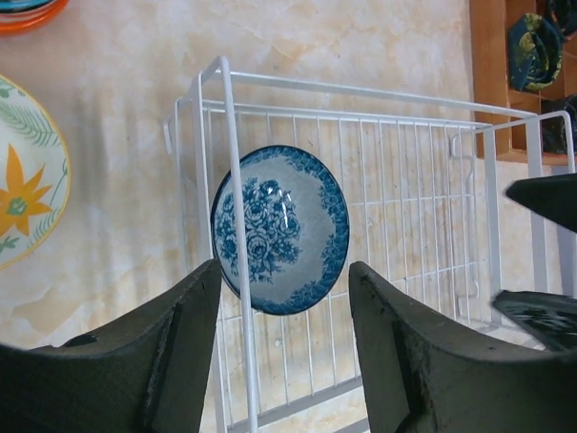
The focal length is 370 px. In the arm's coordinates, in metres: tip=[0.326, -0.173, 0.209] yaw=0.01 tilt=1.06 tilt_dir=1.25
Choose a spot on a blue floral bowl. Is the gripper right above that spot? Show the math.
Blue floral bowl: at (296, 213)
Where the gripper would land: (238, 269)
Error right in the image ≈ 0.085 m
Error up in the image ≈ 0.044 m
Image right, in the arm's axes = (cos(yaw), sin(yaw)) = (cos(0.01), sin(0.01)) = (1.000, 0.010)
Image up, in the arm's axes = (-sin(yaw), cos(yaw)) = (-0.010, 1.000)
Move = error right × image right + error up × image up = 0.085 × (1.000, 0.010) + 0.044 × (-0.010, 1.000) = (0.085, 0.045) m
New position = tip + move = (0.326, -0.173) + (0.085, 0.045) = (0.411, -0.128) m
Length of the move = √(0.085² + 0.045²) = 0.096 m
Lined up (within 0.02 m)? 0.096 ≥ 0.02, so no
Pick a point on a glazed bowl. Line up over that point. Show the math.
Glazed bowl: at (21, 155)
Where the gripper would land: (238, 269)
Error right in the image ≈ -0.110 m
Error up in the image ≈ 0.074 m
Image right, in the arm's axes = (cos(yaw), sin(yaw)) = (cos(0.01), sin(0.01)) = (1.000, 0.010)
Image up, in the arm's axes = (-sin(yaw), cos(yaw)) = (-0.010, 1.000)
Move = error right × image right + error up × image up = -0.110 × (1.000, 0.010) + 0.074 × (-0.010, 1.000) = (-0.111, 0.073) m
New position = tip + move = (0.326, -0.173) + (-0.111, 0.073) = (0.215, -0.100) m
Length of the move = √((-0.111)² + 0.073²) = 0.133 m
Lined up already (within 0.02 m)? 0.133 ≥ 0.02, so no
